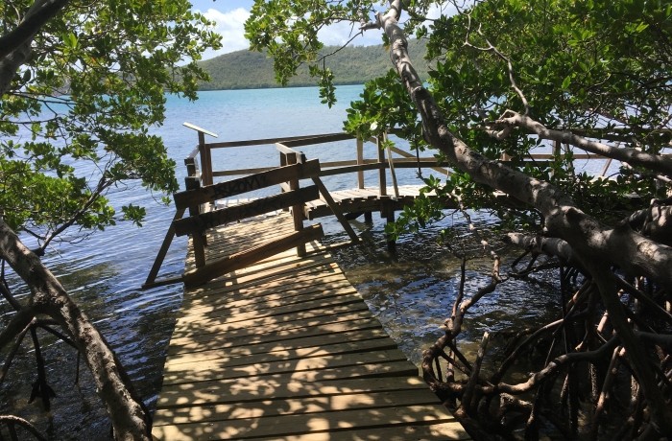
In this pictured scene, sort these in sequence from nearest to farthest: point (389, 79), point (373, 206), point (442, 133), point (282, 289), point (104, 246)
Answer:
point (442, 133)
point (389, 79)
point (282, 289)
point (373, 206)
point (104, 246)

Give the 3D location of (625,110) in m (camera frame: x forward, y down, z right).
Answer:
(6.57, -1.28, 3.37)

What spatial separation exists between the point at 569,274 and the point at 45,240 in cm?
734

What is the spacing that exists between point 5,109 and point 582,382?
28.6 feet

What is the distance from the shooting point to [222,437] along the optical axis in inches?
158

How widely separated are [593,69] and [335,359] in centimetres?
372

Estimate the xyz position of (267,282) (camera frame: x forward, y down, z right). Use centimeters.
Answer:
(750, 82, -91)

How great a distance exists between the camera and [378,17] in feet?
21.2

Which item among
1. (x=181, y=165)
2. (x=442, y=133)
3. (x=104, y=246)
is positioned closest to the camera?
(x=442, y=133)

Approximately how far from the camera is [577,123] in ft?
22.6

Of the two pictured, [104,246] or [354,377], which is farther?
[104,246]

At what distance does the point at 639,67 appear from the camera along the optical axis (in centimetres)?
694

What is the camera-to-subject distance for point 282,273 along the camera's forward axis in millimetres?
7758

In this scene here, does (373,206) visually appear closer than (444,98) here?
No

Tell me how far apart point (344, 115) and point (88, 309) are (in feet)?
188

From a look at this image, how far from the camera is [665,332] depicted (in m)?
7.47

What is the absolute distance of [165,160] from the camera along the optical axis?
8.55 metres

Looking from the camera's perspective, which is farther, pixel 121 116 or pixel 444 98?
pixel 121 116

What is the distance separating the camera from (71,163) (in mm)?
30766

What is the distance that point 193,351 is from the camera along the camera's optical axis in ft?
18.3

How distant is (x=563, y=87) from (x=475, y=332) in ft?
13.9

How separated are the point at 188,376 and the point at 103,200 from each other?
4.43 m

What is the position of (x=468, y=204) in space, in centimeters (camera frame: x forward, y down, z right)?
(652, -18, 152)
